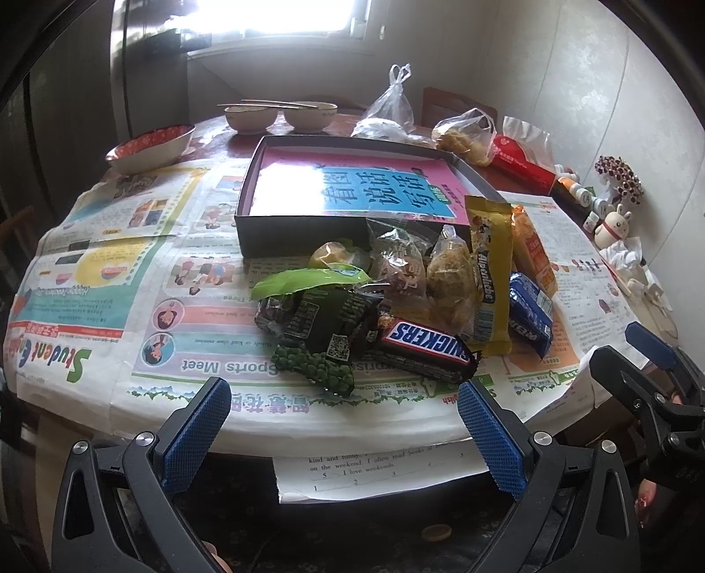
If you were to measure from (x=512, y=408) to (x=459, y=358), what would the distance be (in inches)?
2.27

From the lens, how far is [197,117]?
3.211 feet

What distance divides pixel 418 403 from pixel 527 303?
123mm

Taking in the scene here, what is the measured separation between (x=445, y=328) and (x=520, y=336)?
7.9 centimetres

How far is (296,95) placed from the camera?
1037mm

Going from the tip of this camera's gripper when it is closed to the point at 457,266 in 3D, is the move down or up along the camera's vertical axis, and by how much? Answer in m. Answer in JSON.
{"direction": "up", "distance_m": 0.057}

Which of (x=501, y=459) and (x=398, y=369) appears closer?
(x=501, y=459)

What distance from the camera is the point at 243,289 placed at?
0.192m

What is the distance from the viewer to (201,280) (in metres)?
0.191

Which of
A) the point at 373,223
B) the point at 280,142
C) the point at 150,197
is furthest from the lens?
the point at 280,142

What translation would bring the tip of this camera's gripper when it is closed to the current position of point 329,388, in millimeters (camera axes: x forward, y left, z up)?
(15, 10, -13)

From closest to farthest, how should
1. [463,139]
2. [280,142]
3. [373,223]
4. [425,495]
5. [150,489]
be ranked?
[150,489] → [425,495] → [373,223] → [280,142] → [463,139]

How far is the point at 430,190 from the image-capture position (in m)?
0.326

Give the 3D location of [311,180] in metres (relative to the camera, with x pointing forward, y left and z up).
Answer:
(0.300, 0.043, 0.145)

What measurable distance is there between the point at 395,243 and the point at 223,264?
0.448 feet

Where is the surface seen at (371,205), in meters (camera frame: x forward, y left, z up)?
(0.274, -0.025, 0.102)

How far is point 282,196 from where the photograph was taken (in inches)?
10.54

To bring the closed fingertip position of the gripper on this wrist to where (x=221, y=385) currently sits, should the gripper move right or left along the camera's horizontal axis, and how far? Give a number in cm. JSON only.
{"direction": "left", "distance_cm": 5.2}

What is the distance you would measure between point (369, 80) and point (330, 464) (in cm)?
149.3

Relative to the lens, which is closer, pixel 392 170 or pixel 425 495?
pixel 425 495

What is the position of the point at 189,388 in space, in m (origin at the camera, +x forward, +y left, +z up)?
(0.137, 0.094, -0.051)

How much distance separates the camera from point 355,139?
353mm

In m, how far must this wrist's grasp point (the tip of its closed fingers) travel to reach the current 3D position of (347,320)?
0.032

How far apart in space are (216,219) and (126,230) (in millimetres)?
114

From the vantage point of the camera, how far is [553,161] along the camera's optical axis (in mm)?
429

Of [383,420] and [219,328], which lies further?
[219,328]

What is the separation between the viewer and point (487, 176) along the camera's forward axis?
462 millimetres
